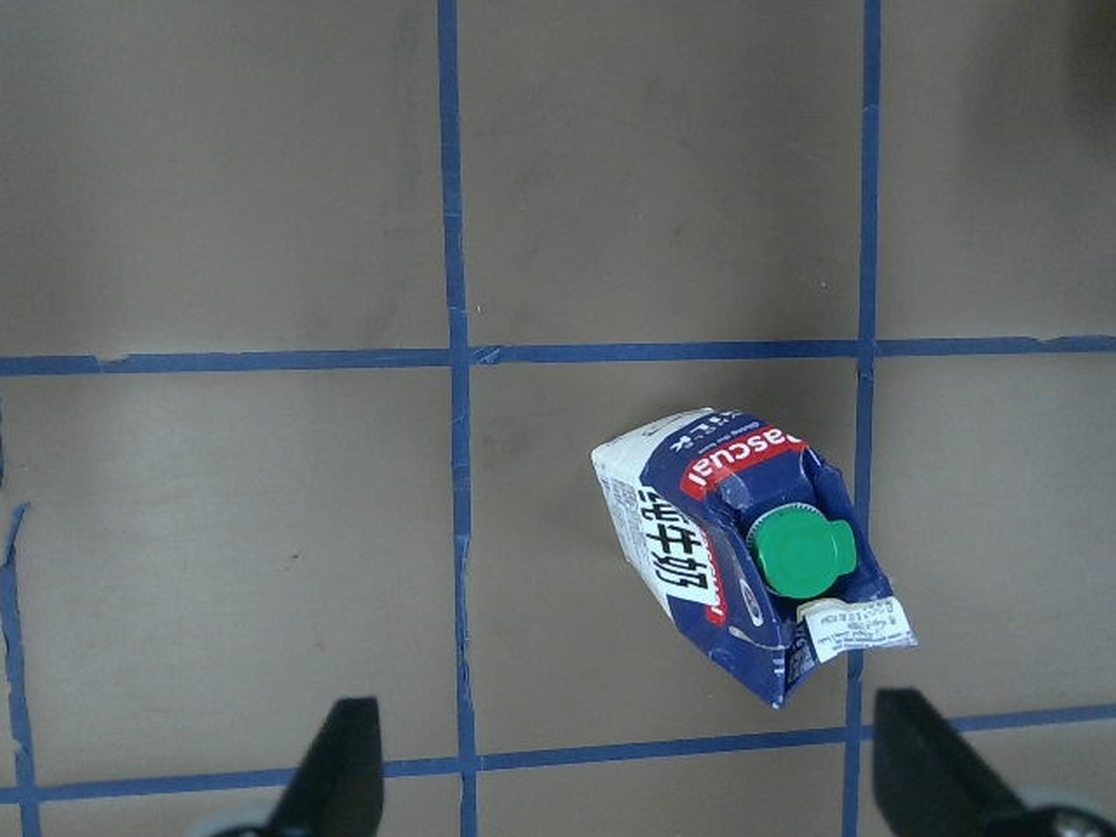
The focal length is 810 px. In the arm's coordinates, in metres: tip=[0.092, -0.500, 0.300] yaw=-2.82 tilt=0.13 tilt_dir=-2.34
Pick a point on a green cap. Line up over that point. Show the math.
Green cap: pixel (799, 548)
Spot straight below the gripper: (522, 493)
Offset right in the picture ~ 0.086 m
Offset up in the picture ~ 0.004 m
Picture right, in the arm's axes = (cos(yaw), sin(yaw)) = (cos(-2.82), sin(-2.82)) = (-0.949, -0.316)
Picture up, in the arm's axes = (-sin(yaw), cos(yaw)) = (0.316, -0.949)
Move = offset right * picture right + offset up * picture up = 0.086 * (-0.949, -0.316) + 0.004 * (0.316, -0.949) = (-0.080, -0.031) m
New position = tip + move = (0.092, -0.500) + (-0.080, -0.031) = (0.012, -0.531) m
Distance to move = sqrt((-0.080)**2 + (-0.031)**2) = 0.086 m
Lined up already (within 0.02 m)? 0.086 >= 0.02, so no
